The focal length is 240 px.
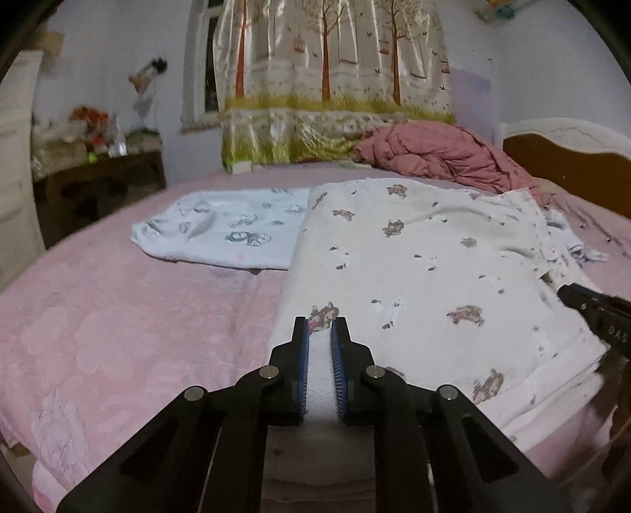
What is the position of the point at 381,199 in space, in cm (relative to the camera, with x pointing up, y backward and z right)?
(6.1, -22.0, 6.4)

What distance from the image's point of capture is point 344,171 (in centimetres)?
97.2

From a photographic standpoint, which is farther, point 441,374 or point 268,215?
point 268,215

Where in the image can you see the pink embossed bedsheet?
[130, 324]

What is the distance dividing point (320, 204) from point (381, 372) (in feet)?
0.63

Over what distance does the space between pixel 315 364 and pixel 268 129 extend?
1.31 metres

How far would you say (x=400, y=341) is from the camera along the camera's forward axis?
0.344ft

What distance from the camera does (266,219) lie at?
0.32 meters

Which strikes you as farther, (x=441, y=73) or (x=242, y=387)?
(x=441, y=73)

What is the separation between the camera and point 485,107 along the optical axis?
1144 mm

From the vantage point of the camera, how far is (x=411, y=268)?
147 millimetres

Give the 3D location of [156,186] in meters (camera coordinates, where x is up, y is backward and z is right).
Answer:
(0.492, -1.247, -1.006)

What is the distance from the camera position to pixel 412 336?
107 mm

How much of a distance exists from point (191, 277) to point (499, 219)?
0.30 metres

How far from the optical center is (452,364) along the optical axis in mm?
89

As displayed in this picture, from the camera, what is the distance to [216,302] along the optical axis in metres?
0.17

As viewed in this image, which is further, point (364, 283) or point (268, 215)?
point (268, 215)

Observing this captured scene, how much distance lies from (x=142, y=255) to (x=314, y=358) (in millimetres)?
248
